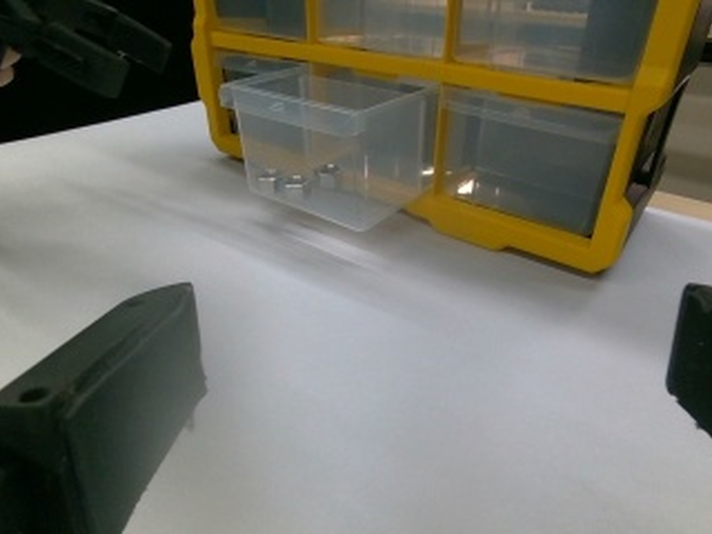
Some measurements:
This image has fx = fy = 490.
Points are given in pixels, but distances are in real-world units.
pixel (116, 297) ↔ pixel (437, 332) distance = 7.5 inches
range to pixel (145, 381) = 2.8 inches
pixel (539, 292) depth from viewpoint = 11.5 inches
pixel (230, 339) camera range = 10.3 inches
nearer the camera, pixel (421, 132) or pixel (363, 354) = pixel (363, 354)
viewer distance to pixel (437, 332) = 10.3 inches
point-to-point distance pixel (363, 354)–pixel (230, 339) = 2.8 inches
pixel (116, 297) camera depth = 11.7 inches
